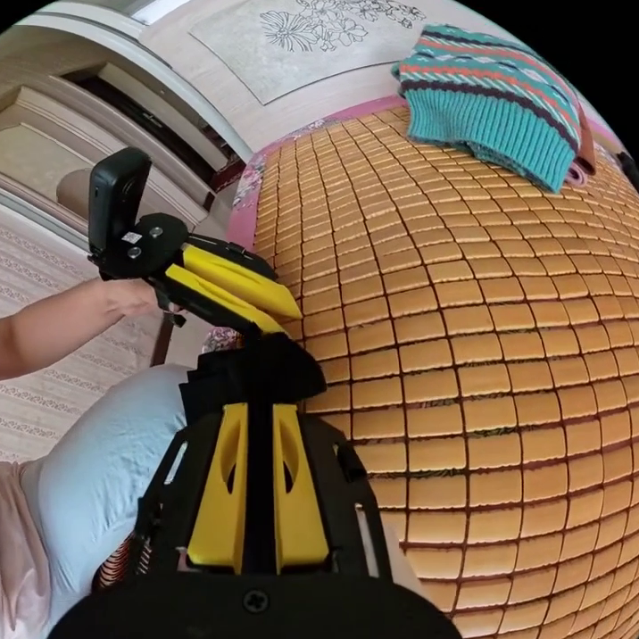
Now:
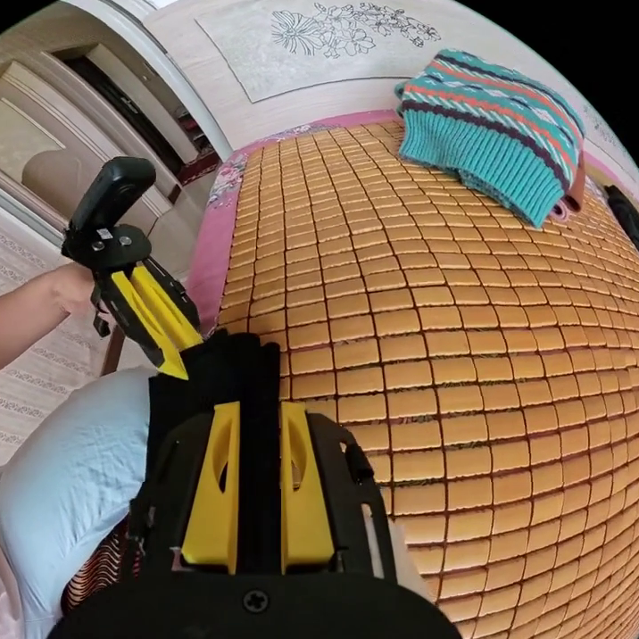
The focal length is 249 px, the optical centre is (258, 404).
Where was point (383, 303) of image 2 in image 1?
[398, 284]
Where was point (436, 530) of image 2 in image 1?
[456, 529]
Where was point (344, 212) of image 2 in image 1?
[357, 199]
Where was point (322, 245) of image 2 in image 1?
[337, 234]
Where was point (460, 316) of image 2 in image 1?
[480, 290]
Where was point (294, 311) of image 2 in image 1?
[310, 299]
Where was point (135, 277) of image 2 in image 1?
moved
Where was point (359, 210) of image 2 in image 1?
[372, 194]
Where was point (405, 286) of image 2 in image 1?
[421, 263]
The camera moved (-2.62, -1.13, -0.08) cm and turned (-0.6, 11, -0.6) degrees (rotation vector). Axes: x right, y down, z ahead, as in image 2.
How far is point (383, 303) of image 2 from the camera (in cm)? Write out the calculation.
In image 1: (398, 284)
Lens distortion: too large to triangulate
Depth: about 18.2 cm
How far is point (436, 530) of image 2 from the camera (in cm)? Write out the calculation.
In image 1: (456, 529)
Lens distortion: too large to triangulate
Depth: about 12.3 cm
